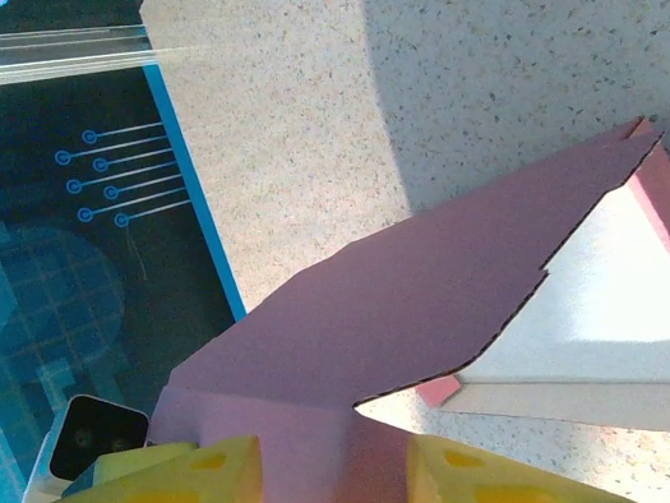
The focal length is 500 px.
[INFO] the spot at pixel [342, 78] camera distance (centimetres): 35.9
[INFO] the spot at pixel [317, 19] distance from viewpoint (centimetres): 36.2
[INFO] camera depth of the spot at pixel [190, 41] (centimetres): 52.4
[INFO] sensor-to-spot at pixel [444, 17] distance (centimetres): 27.9
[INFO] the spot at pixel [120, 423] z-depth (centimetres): 24.0
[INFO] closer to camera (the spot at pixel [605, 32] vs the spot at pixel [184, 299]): spot at pixel [605, 32]
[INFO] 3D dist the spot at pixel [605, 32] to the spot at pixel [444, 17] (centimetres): 8.9
